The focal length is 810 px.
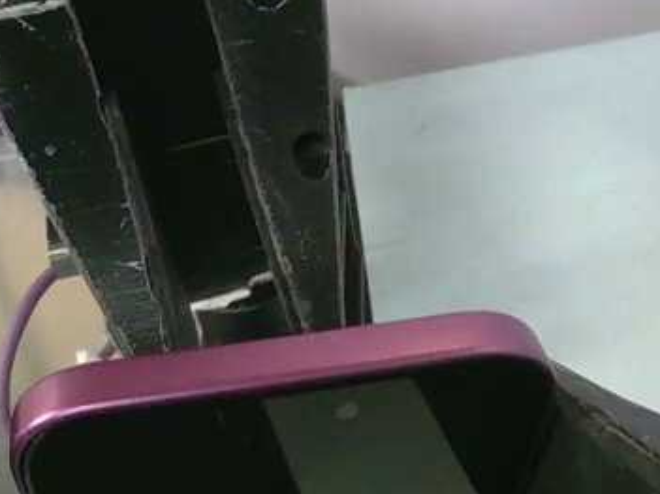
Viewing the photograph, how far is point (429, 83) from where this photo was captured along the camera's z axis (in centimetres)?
63.8

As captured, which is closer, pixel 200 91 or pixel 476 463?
pixel 476 463

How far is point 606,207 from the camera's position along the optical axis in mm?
504

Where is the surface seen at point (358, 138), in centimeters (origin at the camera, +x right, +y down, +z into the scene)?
(1.9, -7.9, 59.9)

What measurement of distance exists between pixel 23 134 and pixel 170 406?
0.073 metres

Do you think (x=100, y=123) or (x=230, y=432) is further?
(x=100, y=123)

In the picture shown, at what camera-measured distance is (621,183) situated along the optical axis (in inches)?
20.46

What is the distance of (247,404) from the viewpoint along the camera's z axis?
0.095 m

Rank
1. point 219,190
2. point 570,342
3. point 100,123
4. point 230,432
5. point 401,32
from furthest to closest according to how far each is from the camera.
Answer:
1. point 401,32
2. point 570,342
3. point 219,190
4. point 100,123
5. point 230,432

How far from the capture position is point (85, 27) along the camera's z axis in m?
0.145

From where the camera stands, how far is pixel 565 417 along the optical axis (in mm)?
110

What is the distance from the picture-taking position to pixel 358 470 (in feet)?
0.348

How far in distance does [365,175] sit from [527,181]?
0.105 metres

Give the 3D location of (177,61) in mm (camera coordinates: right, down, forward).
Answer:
(-30, -36, 154)

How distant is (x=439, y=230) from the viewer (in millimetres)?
513

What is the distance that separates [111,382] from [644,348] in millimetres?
379

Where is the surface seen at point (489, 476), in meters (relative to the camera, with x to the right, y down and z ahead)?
(0.021, 0.031, 0.113)

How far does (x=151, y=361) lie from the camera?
9.6cm

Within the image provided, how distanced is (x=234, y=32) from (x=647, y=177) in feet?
1.420

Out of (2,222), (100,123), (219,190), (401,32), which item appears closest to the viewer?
(100,123)

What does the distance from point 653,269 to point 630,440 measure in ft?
1.283

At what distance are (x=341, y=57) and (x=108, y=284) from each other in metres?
0.559

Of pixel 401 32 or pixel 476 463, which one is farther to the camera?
pixel 401 32
